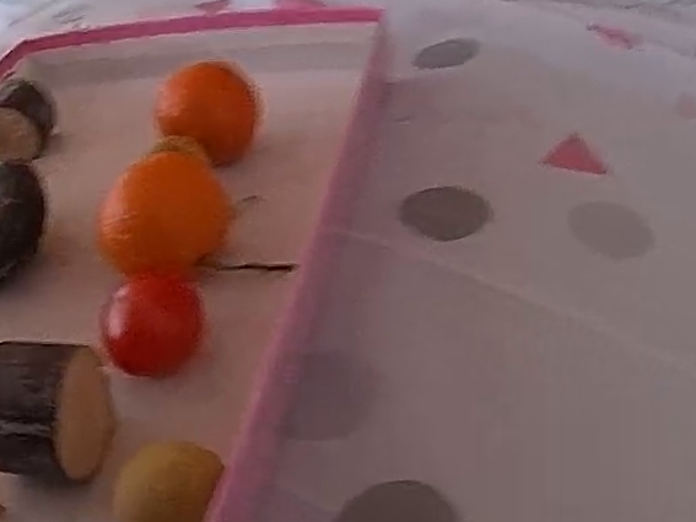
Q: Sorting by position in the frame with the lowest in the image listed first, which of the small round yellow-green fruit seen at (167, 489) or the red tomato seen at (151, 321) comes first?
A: the small round yellow-green fruit
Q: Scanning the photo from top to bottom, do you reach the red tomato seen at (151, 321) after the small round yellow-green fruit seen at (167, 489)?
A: no
